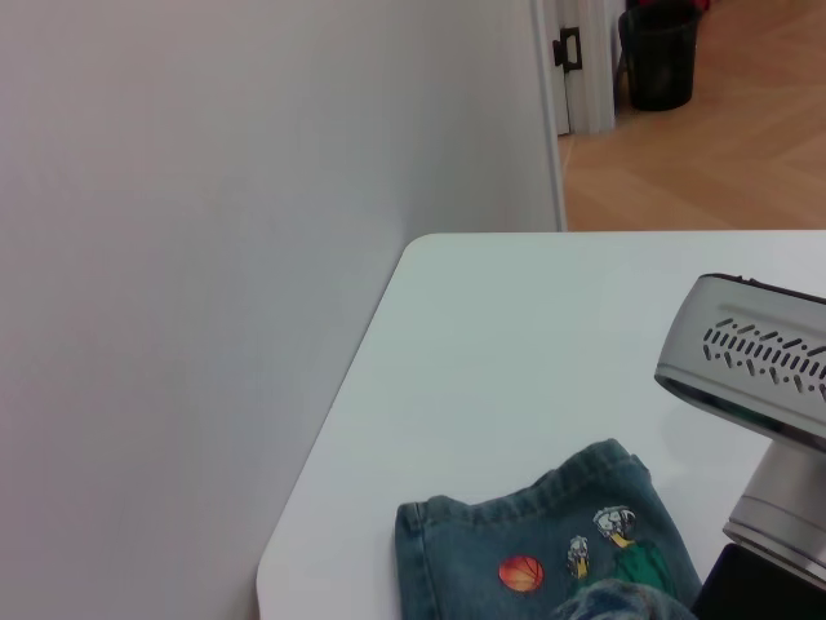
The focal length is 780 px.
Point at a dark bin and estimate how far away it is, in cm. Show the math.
Pixel: (660, 53)
Opposite edges: (624, 56), (695, 56)
Size in pixels = 695 - 624 = 71 px
Physical size: about 18.3 cm
Depth = focal length * physical size / size in pixels = 780 * 18.3 / 71 = 201.0 cm
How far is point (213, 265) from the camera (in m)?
0.482
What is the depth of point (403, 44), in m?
0.758
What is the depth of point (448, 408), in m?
0.608
